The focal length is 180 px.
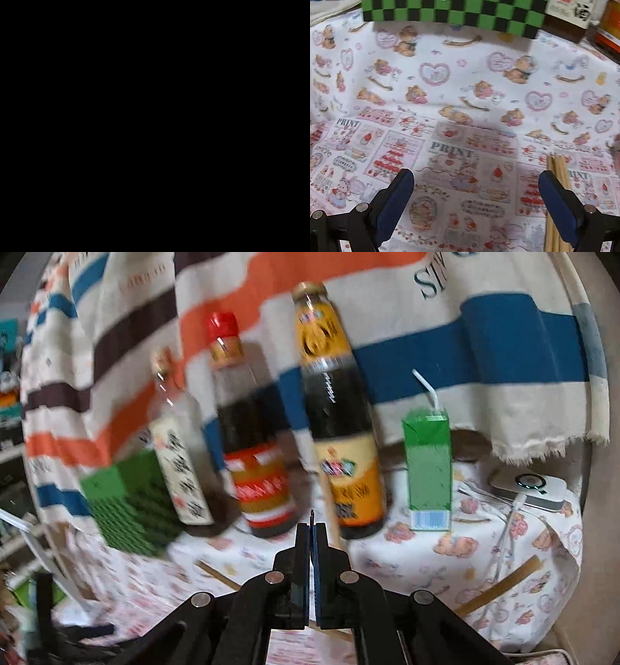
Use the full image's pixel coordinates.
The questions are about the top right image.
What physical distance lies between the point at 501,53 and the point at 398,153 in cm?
16.7

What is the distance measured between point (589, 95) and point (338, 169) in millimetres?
338

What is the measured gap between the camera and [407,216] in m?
0.154

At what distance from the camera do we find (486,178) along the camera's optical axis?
19.7 cm

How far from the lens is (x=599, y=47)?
0.598 feet

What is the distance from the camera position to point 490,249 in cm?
13.8

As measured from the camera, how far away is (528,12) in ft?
0.392

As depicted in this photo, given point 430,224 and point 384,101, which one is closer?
point 430,224

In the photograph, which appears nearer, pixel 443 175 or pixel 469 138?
pixel 443 175

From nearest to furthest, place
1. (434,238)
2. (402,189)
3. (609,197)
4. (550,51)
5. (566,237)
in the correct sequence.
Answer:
(566,237), (402,189), (434,238), (550,51), (609,197)

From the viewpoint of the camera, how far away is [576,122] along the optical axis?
0.225 meters

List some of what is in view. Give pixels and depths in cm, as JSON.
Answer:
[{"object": "printed tablecloth", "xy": [464, 92], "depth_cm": 21.6}]

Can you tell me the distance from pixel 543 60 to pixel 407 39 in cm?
15.4

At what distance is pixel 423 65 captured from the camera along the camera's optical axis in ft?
0.632

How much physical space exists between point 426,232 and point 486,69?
18.2cm

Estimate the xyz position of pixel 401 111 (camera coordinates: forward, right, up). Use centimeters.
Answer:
(25.2, -9.7, 2.1)

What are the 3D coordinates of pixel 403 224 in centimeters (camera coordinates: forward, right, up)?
(14.6, -6.2, -9.7)

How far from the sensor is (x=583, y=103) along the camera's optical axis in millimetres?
200
